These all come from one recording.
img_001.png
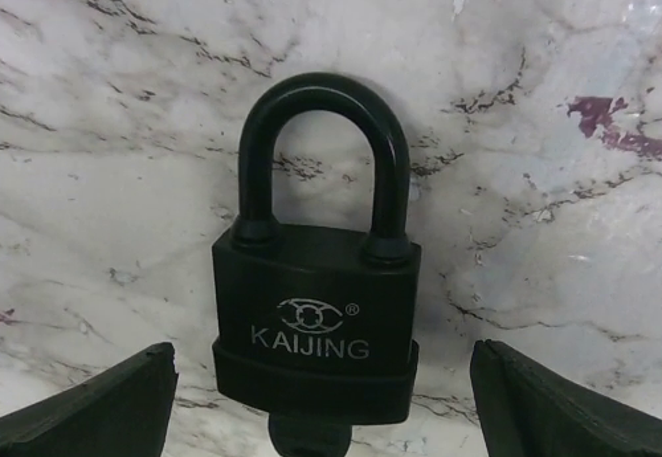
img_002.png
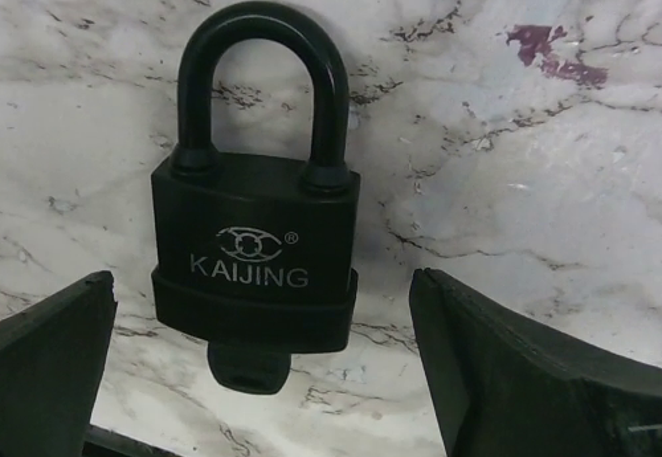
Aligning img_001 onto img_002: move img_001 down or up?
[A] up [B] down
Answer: [A] up
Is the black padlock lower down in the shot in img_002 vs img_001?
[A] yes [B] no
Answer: [B] no
